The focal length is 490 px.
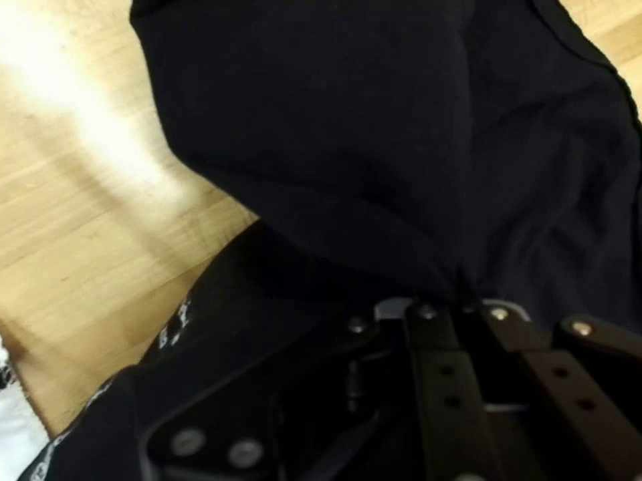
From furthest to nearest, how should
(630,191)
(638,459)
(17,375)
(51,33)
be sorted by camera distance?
(630,191) → (17,375) → (51,33) → (638,459)

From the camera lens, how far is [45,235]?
0.271 meters

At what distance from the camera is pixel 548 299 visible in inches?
14.48

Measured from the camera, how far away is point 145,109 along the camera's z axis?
26.0 cm

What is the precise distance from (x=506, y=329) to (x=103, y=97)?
0.227m

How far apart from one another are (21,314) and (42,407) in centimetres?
6.3

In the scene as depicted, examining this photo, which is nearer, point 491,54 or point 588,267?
point 491,54

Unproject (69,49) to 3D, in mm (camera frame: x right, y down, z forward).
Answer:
(-121, -92, 244)

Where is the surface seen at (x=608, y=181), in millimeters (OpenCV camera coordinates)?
(211, -43, 348)

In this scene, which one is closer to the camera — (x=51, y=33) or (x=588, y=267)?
(x=51, y=33)

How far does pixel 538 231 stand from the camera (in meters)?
0.348

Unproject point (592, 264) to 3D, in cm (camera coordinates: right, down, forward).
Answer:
(20.9, 1.8, 36.7)

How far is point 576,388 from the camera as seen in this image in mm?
89

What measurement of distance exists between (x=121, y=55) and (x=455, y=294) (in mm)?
206

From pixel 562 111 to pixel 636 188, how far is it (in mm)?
94

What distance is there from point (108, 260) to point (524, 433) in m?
0.251

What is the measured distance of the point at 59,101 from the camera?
25.0 centimetres

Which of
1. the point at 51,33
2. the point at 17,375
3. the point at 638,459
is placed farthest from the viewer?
the point at 17,375

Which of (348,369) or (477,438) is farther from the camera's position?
(348,369)

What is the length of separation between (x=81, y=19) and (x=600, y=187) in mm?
344

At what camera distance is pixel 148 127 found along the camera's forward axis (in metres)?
0.263

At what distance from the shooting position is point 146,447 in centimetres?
8.1

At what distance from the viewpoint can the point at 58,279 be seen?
11.02 inches
